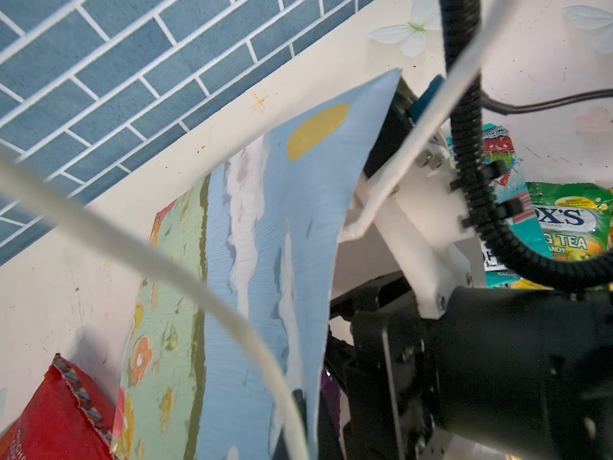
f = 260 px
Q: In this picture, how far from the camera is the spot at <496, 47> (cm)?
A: 35.4
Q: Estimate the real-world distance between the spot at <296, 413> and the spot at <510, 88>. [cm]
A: 42.4
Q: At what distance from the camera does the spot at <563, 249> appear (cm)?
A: 22.7
